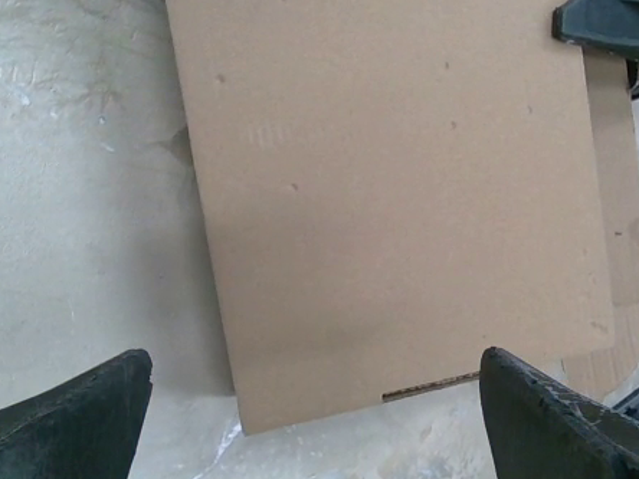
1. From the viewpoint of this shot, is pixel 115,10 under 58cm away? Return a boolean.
true
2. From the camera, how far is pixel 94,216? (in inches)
10.2in, roughly.
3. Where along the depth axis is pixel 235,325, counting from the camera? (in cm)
Depth: 22.7cm.
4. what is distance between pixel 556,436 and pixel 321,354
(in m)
approx 0.145m
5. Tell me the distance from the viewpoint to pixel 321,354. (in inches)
Roughly 9.2in from the viewpoint.
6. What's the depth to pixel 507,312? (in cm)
Maybe 24.8cm.
